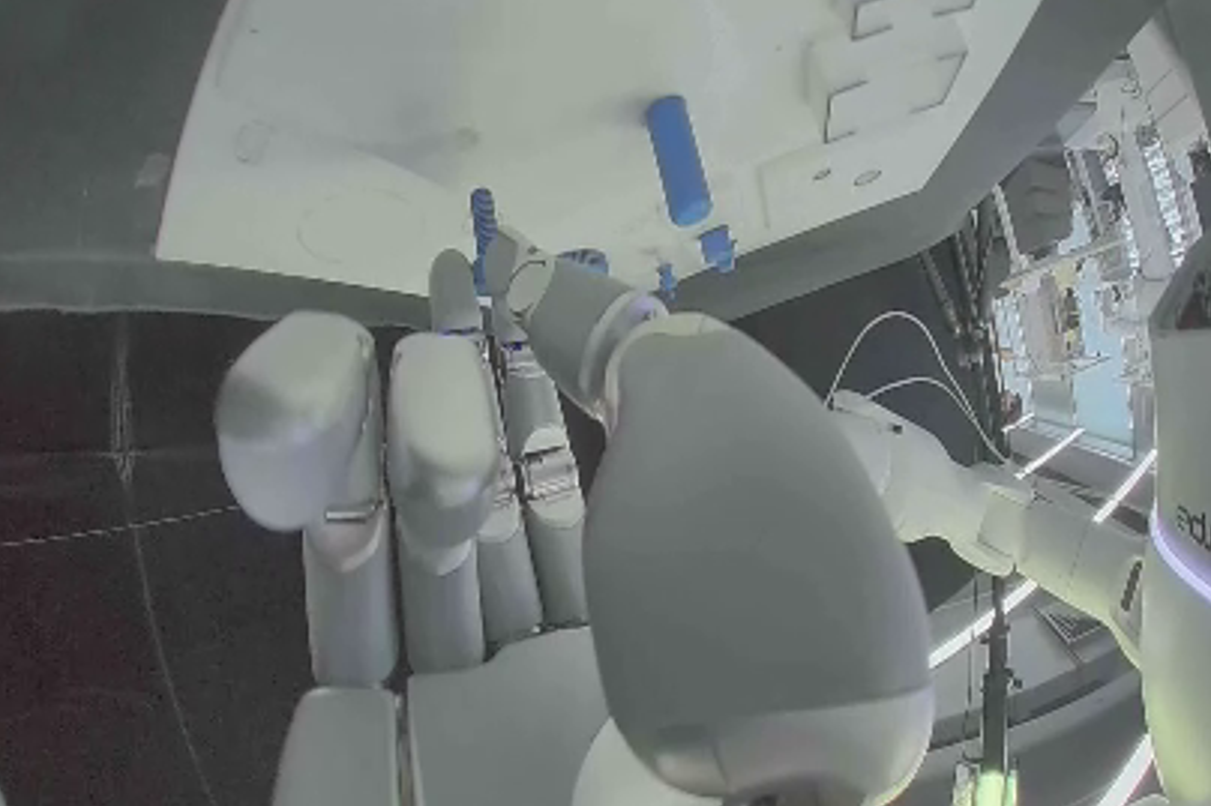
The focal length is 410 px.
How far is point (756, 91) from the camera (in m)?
0.16
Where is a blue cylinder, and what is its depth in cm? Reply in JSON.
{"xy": [675, 154], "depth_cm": 13.6}
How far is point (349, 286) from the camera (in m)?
0.23
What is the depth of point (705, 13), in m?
0.11
